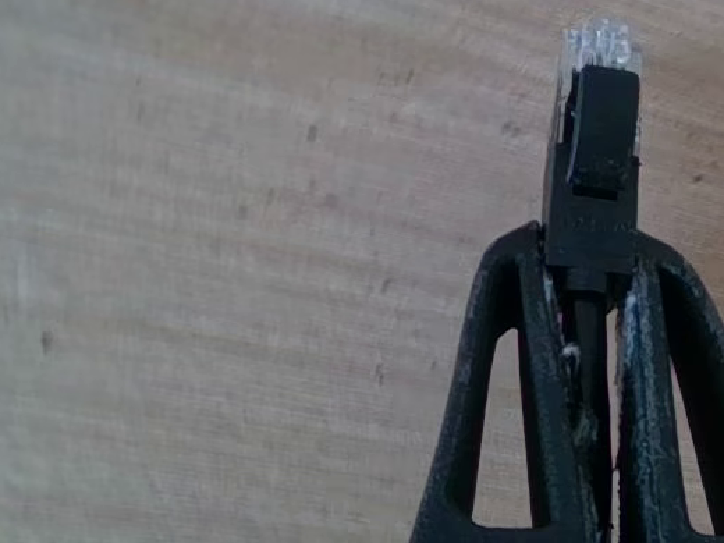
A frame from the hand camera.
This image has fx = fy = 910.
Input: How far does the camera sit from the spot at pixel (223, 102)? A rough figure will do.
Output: Maybe 5 inches.
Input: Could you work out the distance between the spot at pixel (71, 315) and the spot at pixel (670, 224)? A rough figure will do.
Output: That's roughly 4 inches.
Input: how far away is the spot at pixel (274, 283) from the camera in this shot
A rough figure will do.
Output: Around 5 inches.
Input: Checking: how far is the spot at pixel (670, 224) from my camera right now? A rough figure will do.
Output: About 6 inches from the camera.
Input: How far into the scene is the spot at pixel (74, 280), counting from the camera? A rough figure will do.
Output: 5 inches.
